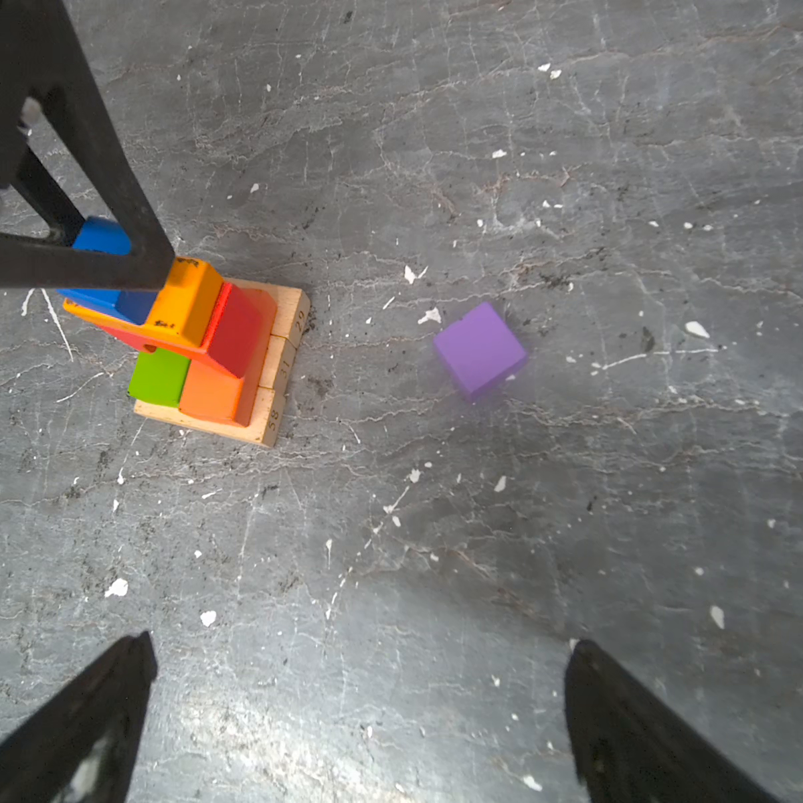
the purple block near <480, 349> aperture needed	3.0 cm
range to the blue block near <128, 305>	15.9 cm
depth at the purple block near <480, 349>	19.2 cm
